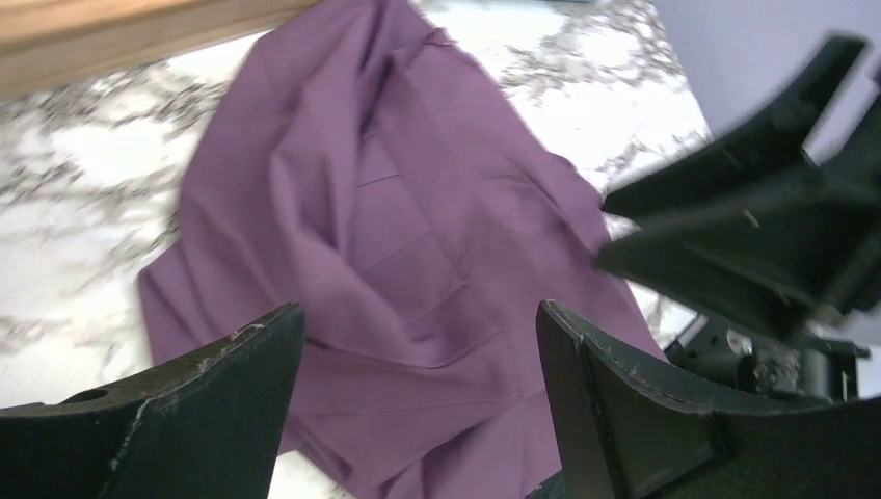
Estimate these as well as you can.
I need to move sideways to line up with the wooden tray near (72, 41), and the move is 19 cm to the left.
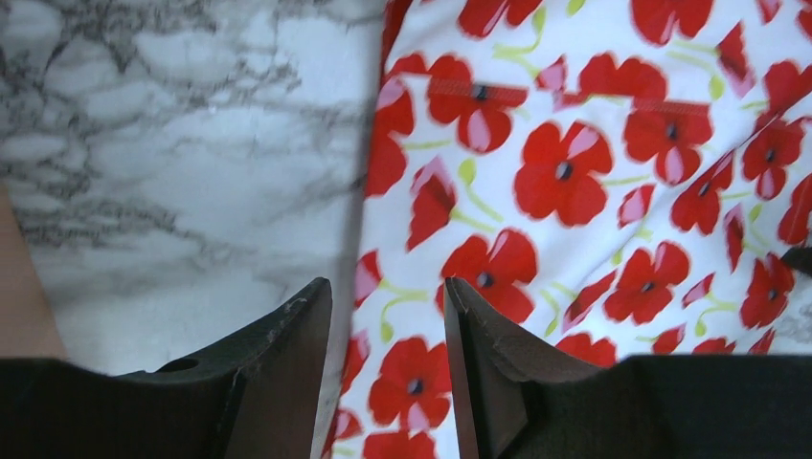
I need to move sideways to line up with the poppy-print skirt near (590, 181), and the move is 12 cm to the right.
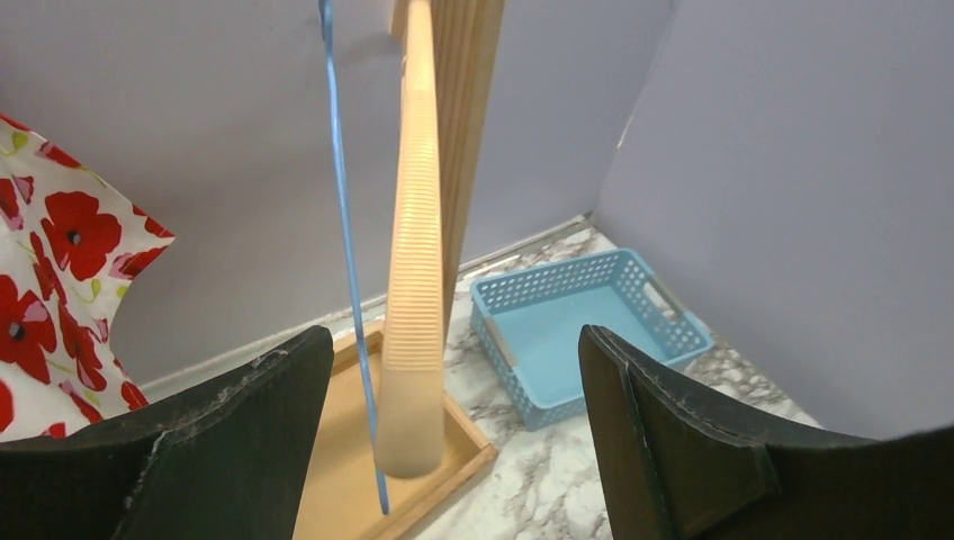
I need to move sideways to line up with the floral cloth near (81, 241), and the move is 30 cm to the left.
